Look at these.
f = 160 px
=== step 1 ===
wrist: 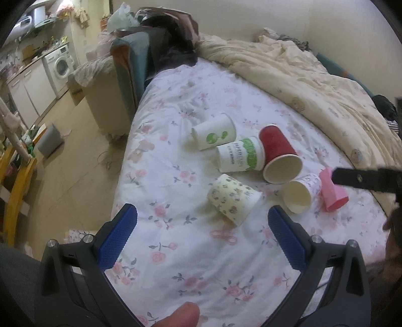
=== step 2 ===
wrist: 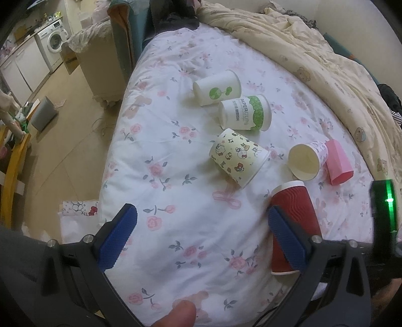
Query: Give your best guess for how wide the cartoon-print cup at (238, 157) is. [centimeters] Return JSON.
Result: {"result_cm": 7.0}
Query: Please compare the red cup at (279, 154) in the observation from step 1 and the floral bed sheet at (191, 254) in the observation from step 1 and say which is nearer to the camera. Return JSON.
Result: {"result": "floral bed sheet"}
